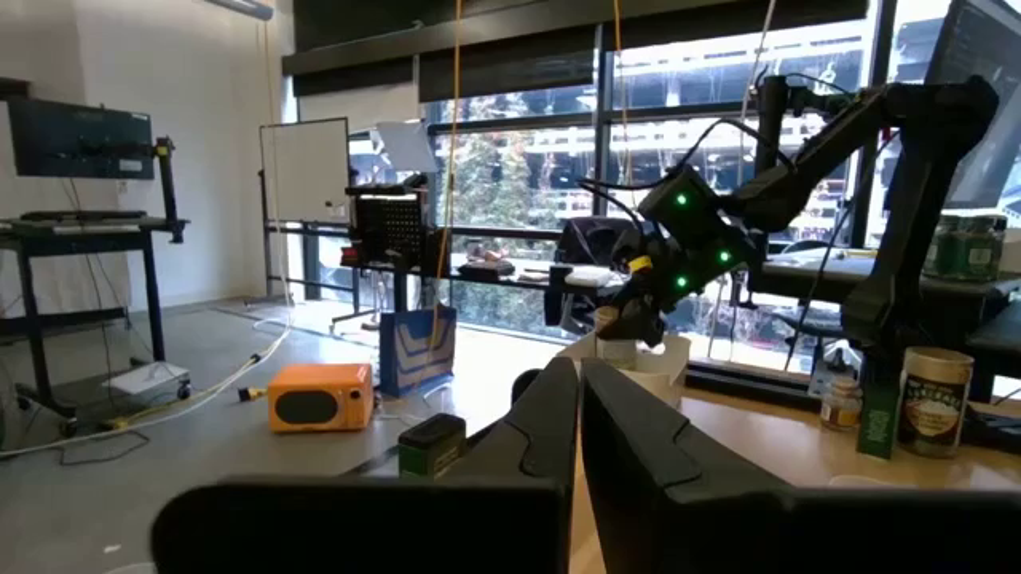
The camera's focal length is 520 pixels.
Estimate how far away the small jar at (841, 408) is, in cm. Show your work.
Real span ≈ 6.4 cm
Edges: (841, 377), (841, 429)
Span in the image = 429 − 377 = 52 px
Depth = focal length × real span / span in the image = 520 × 6.4 / 52 = 64.0 cm
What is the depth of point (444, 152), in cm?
427.0
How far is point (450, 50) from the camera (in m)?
4.156
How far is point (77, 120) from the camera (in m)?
2.381
